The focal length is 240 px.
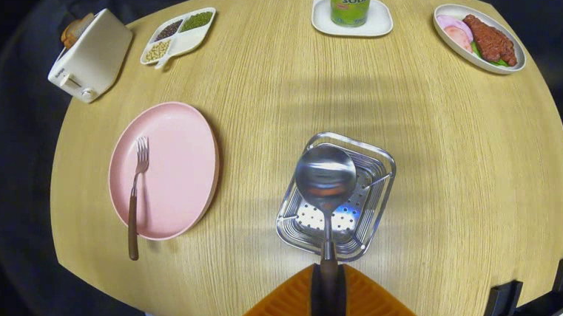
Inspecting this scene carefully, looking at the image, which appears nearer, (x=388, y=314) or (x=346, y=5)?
(x=388, y=314)

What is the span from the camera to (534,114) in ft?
0.74

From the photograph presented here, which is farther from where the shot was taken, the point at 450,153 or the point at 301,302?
the point at 450,153

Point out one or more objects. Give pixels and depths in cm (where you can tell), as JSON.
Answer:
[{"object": "food plate", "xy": [479, 38], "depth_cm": 26.1}, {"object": "wooden table", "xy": [457, 175], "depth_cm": 24.4}, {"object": "spoon", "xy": [325, 179]}, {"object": "wire cutlery holder", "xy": [376, 186]}, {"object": "divided snack dish", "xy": [180, 35], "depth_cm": 40.6}, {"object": "toaster", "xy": [91, 57]}]

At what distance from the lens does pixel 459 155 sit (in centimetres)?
25.0

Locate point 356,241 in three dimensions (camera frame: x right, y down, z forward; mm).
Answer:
(83, 110, 253)

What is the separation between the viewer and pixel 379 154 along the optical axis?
10.82 inches

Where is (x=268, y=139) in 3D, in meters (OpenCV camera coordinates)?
(-0.018, -0.027, 0.314)

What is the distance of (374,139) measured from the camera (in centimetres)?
28.3

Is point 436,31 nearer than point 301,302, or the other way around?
point 301,302

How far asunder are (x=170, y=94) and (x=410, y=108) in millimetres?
380

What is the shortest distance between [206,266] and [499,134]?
1.520 ft

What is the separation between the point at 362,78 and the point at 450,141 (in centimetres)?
15.6

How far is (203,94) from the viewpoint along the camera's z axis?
36.1cm

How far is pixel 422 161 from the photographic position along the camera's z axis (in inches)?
10.29

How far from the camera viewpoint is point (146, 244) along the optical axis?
31.3cm

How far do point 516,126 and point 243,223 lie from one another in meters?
0.43

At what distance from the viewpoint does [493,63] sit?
0.855 ft
